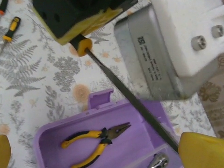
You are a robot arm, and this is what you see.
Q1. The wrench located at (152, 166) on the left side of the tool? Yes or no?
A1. No

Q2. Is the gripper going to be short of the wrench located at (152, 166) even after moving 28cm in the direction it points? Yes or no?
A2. No

